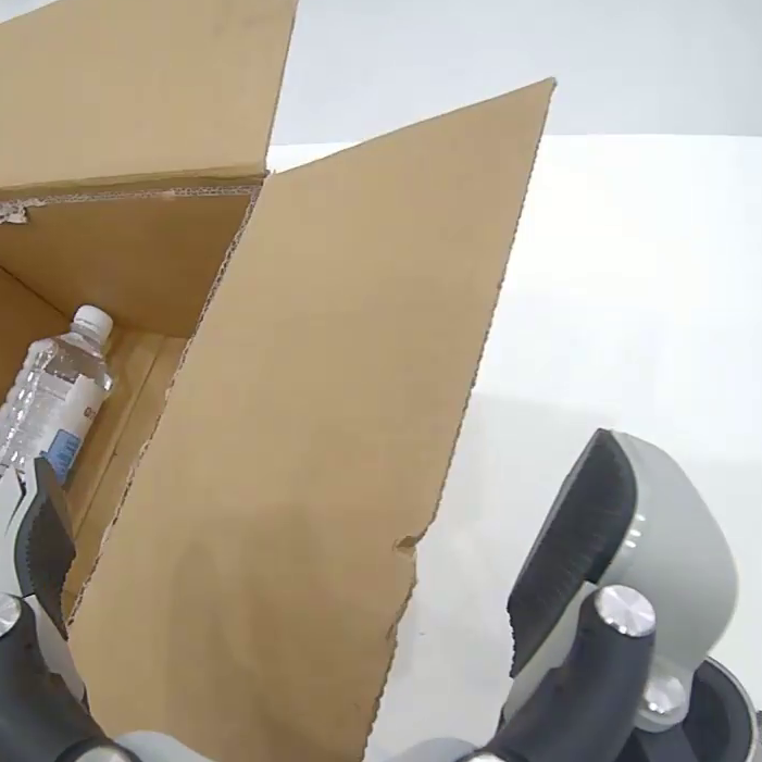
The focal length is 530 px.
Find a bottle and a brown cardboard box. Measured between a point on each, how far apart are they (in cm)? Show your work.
Bottle: pixel (60, 388), depth ≈ 41.1 cm
Brown cardboard box: pixel (258, 481), depth ≈ 16.5 cm
Difference in the image plane ≈ 18.0 cm
Depth difference = 41.1 - 16.5 = 24.6 cm
Straight-line distance = sqrt(difference in the image plane^2 + depth difference^2) = sqrt(18.0^2 + 24.6^2) = 30.5 cm
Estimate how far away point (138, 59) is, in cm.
28.4
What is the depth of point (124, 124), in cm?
28.2
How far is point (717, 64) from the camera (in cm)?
108.3
